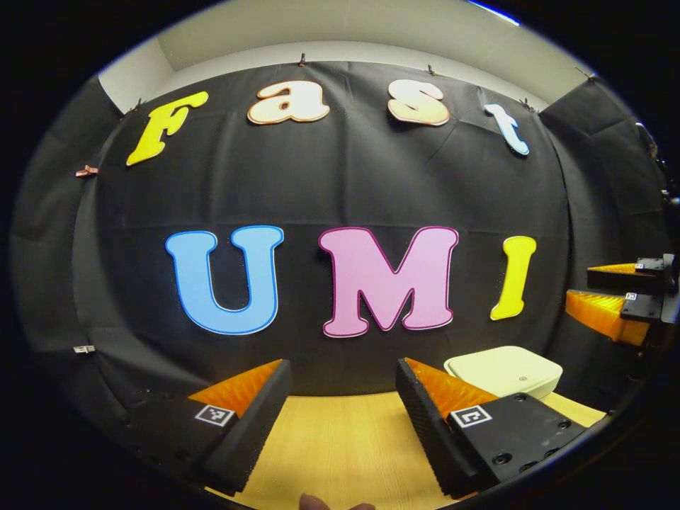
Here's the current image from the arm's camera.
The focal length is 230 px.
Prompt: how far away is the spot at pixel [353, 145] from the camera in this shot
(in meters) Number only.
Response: 0.496

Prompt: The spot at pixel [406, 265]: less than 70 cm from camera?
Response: yes

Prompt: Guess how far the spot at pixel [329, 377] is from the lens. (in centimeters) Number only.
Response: 54.4

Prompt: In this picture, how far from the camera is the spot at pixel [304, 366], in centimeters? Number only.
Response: 53.4

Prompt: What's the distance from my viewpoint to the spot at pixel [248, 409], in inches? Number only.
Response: 2.6

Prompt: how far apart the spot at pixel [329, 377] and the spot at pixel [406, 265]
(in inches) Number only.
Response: 15.9

